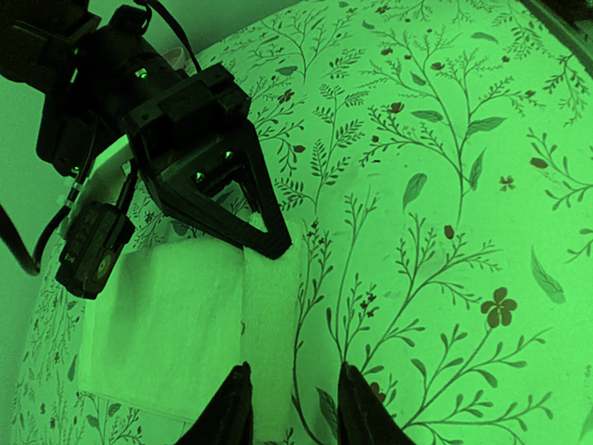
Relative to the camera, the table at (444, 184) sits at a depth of 166 mm.
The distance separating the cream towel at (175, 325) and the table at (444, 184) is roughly 192 mm.
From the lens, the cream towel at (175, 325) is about 196 mm away.
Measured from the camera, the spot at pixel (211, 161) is 167 mm away.
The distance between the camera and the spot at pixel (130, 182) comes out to 170 mm.
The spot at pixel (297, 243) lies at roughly 194 mm from the camera.
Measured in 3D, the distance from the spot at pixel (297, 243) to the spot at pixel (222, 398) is 129 mm.
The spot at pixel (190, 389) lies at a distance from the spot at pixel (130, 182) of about 133 mm.
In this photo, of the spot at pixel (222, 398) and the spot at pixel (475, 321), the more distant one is the spot at pixel (475, 321).
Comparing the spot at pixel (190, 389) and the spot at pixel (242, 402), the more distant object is the spot at pixel (190, 389).
